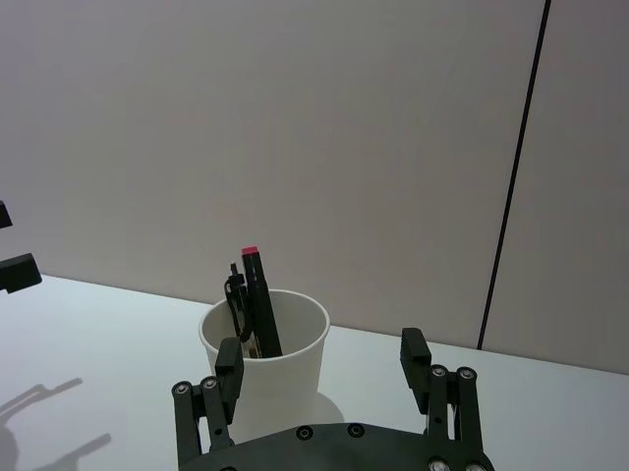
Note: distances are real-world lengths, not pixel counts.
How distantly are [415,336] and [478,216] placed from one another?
9.49 inches

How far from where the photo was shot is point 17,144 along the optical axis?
0.50 m

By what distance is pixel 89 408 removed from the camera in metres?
0.35

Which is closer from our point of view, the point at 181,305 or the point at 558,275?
the point at 558,275

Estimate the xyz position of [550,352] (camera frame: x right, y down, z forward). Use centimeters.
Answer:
(24.3, 11.9, 39.1)

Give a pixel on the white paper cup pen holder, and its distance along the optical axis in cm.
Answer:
[264,361], 22.7 cm

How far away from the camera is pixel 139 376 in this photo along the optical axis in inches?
15.08

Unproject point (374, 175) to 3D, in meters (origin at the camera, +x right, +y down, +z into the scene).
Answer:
(0.061, -0.059, 0.378)

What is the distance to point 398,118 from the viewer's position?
352 mm

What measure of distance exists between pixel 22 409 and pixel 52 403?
0.03m

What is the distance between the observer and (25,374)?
1.265 ft

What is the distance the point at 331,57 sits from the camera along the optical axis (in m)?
0.35

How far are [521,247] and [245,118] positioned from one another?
29.8cm

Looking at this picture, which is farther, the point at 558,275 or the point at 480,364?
the point at 480,364

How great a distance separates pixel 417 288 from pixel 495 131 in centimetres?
17.2

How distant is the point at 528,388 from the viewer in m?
0.36

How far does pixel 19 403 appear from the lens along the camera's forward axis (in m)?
0.35

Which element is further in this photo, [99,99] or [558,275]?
[99,99]
